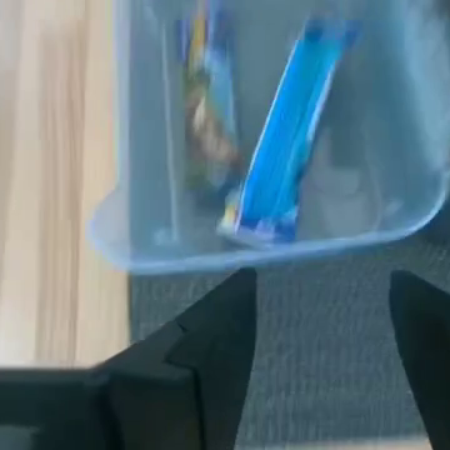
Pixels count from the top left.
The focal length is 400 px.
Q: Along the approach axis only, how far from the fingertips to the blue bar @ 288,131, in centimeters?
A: Looks like 11.7 cm.
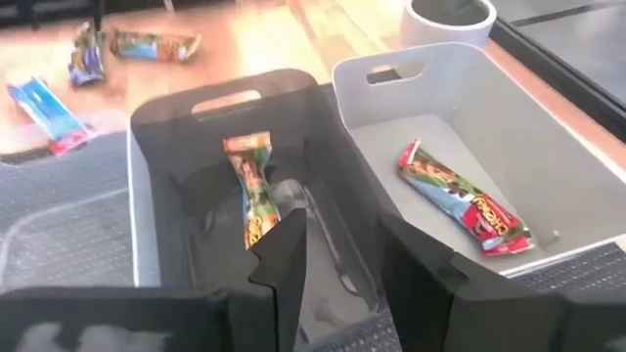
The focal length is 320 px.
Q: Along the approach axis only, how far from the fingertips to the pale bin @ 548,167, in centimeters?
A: Looks like 13.5 cm.
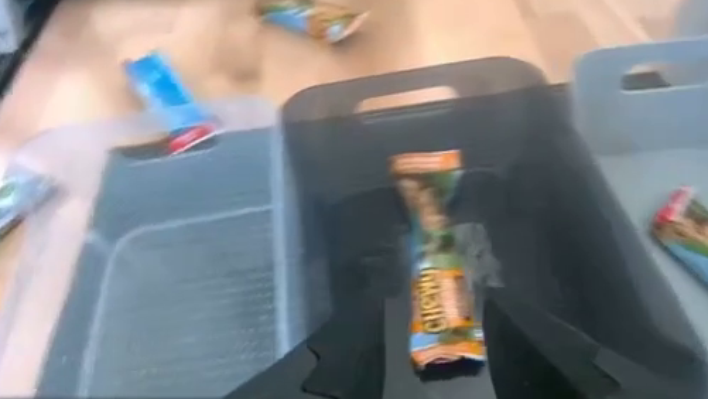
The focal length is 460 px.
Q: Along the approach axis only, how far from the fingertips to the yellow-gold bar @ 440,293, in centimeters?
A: Looks like 10.9 cm.
